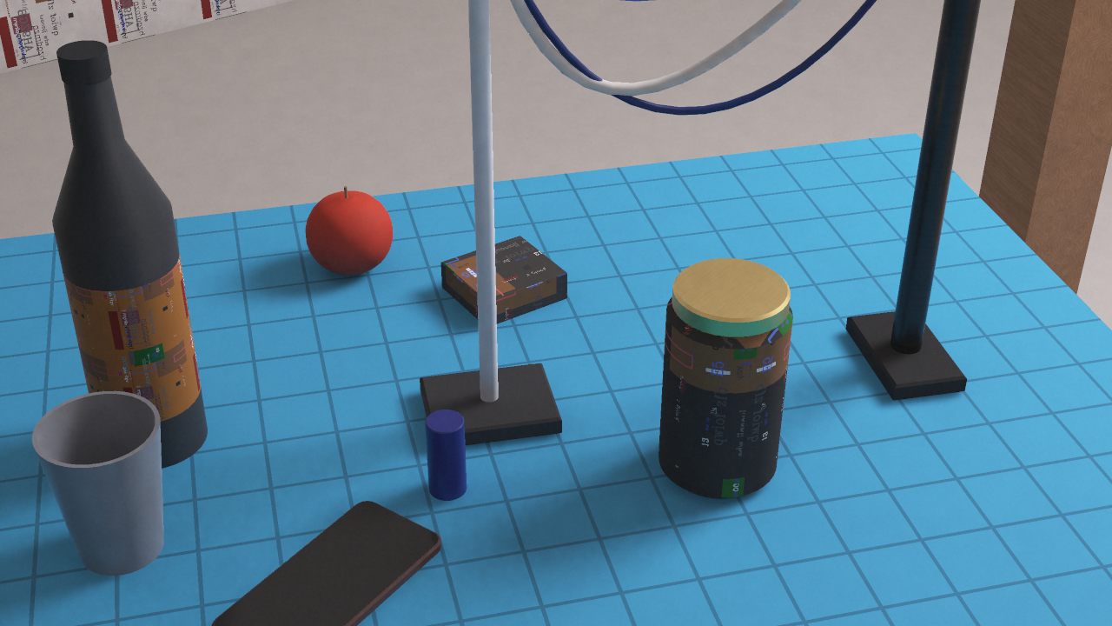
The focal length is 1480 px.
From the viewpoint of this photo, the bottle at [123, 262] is 95 centimeters away.
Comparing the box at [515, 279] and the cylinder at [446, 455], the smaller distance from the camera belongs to the cylinder.
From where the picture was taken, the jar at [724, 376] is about 95 centimeters away.
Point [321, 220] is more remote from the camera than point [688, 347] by 26 centimeters.
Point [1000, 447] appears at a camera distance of 107 centimeters.
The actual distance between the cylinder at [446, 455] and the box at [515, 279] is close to 25 centimeters.
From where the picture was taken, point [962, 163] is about 343 centimeters away.
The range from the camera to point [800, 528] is 99 centimeters.
